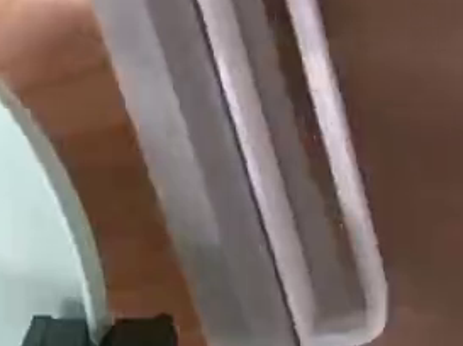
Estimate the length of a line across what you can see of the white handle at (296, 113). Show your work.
Real span ≈ 3.7 cm
Opposite edges: (238, 131), (340, 100)
Span in the image = √((340 - 238)² + (131 - 100)²) = 107 px
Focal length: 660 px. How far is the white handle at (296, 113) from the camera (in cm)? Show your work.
Distance from the camera = focal length · real span / span in the image = 660 · 3.7 / 107 = 22.8 cm
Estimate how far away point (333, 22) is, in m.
0.458
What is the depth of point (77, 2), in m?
0.340
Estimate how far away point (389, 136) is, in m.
0.471
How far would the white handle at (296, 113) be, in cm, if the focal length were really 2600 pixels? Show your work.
Distance from the camera = focal length · real span / span in the image = 2600 · 3.7 / 107 = 89.9 cm
